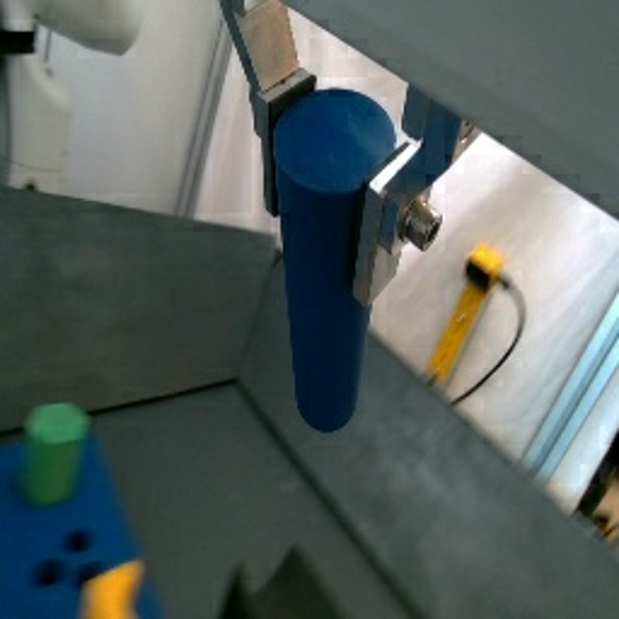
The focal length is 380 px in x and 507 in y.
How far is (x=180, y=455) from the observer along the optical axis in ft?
1.59

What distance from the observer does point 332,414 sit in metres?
0.21

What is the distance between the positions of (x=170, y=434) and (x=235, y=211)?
56.9 centimetres

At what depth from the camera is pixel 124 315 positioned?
510 millimetres

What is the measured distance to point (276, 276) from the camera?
0.73 metres

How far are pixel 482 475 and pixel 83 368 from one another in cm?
53.1

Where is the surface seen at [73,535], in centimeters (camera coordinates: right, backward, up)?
(-19.0, -31.2, -14.0)

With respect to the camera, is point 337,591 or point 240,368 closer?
point 337,591

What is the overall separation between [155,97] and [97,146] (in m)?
0.17

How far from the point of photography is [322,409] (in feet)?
0.69

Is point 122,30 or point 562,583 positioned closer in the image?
point 562,583

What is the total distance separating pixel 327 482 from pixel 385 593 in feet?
0.42

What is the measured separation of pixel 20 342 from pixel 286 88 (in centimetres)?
42.7

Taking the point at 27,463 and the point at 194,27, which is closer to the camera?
the point at 27,463

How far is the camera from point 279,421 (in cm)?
60.2

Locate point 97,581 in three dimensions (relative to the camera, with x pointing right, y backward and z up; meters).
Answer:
(-0.131, -0.240, -0.130)

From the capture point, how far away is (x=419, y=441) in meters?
0.55

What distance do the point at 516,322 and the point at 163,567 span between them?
0.56 m

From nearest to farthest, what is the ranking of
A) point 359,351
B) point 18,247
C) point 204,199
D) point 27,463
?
point 359,351 < point 27,463 < point 18,247 < point 204,199

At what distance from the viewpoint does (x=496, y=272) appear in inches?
21.81

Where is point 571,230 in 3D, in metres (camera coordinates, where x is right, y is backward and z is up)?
(0.402, -0.559, 0.091)

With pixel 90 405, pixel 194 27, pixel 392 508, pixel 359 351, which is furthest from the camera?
pixel 194 27

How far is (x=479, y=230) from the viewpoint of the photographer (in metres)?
0.63
